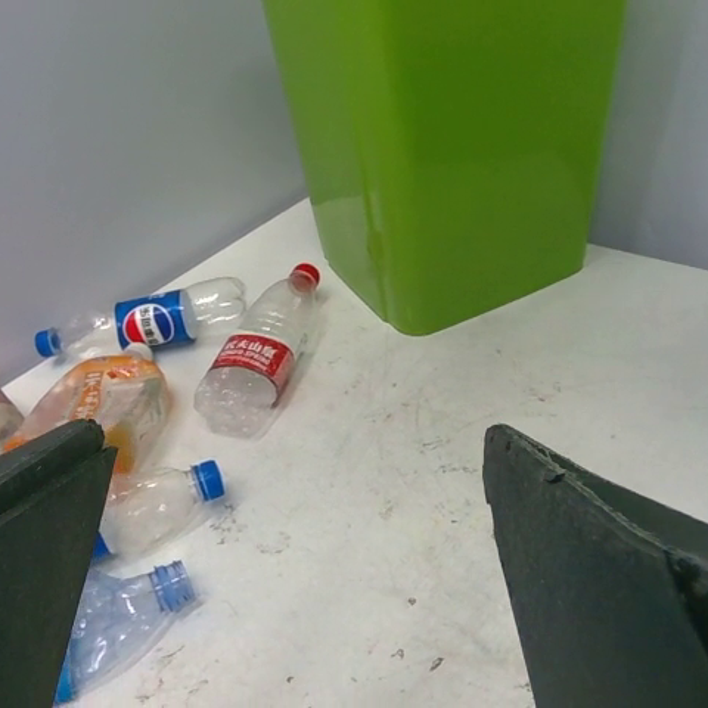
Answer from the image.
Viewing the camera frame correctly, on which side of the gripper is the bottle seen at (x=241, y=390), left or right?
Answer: left
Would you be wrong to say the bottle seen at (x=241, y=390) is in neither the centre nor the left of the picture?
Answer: yes
